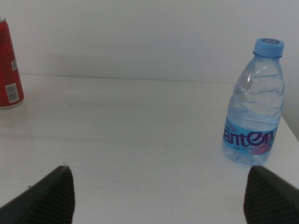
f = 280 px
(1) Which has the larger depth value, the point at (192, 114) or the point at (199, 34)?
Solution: the point at (199, 34)
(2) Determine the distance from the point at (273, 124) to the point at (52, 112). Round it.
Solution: around 35 cm
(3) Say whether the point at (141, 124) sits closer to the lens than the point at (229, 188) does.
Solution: nope
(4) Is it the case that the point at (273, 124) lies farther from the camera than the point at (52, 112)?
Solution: nope
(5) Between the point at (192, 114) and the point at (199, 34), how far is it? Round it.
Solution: around 19 cm
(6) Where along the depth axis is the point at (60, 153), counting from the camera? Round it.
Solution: around 39 cm
